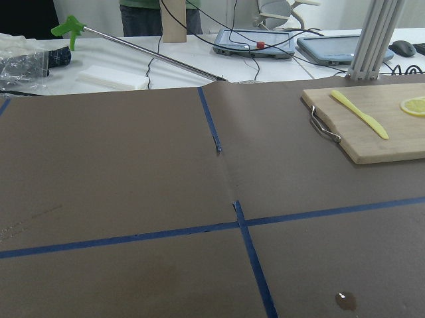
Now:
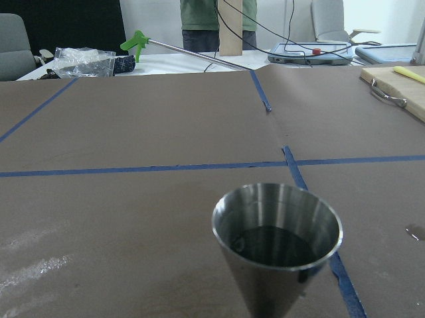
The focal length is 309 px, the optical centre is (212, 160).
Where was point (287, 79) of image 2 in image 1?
[234, 101]
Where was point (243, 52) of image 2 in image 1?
[187, 38]
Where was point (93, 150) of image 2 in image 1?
[47, 216]
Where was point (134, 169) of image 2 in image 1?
[94, 243]
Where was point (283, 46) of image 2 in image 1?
[228, 33]
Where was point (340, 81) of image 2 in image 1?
[283, 104]
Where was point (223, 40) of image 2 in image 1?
[166, 26]
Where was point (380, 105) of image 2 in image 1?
[318, 138]
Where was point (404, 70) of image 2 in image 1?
[340, 95]
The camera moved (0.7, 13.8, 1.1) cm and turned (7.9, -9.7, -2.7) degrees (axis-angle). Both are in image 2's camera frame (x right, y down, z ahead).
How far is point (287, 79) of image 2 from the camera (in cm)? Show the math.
Same point in image 1: (234, 101)
Lens distortion: small
With the camera's turn undone = (234, 101) rotated by (-7.9, 9.7, 2.7) degrees = (289, 146)
Parallax in y = 146 - 79 = 67 px
Pixels from centre = 146 - 160 = -14 px
Depth = (focal length * move down - pixels from centre * move ahead) / parallax = (309 * 13.8 - (-14) * 1.1) / 67 = (4264.2 - (-15.4)) / 67 = 4279.6 / 67 = 63.9 cm
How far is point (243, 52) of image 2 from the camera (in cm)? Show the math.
Same point in image 1: (187, 38)
Lens distortion: small
With the camera's turn undone = (187, 38) rotated by (-7.9, 9.7, 2.7) degrees = (244, 85)
Parallax in y = 85 - 52 = 33 px
Pixels from centre = 85 - 160 = -75 px
Depth = (focal length * move down - pixels from centre * move ahead) / parallax = (309 * 13.8 - (-75) * 1.1) / 33 = (4264.2 - (-82.5)) / 33 = 4346.7 / 33 = 131.7 cm
